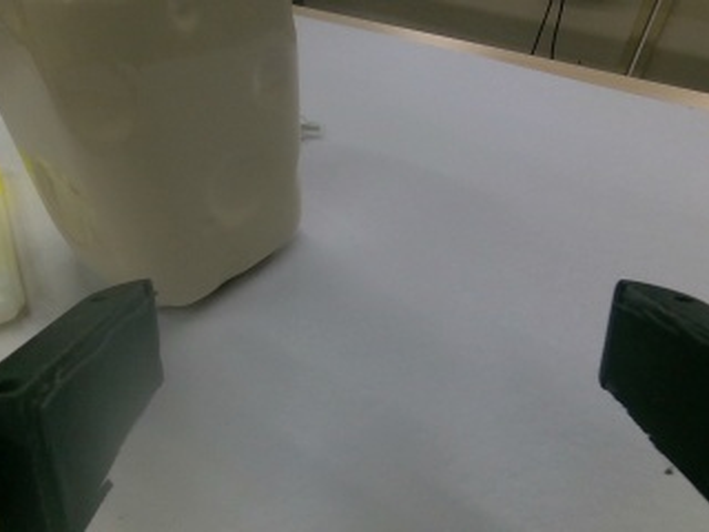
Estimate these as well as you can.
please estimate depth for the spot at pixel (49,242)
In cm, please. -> It's roughly 20 cm from the lens.
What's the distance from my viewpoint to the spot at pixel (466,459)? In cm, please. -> 14 cm.
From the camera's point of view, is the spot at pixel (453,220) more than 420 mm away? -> no
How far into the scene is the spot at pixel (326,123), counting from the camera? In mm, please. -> Roughly 298 mm.
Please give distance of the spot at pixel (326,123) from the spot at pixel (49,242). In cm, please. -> About 17 cm, straight-line.
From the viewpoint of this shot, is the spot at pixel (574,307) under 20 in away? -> yes
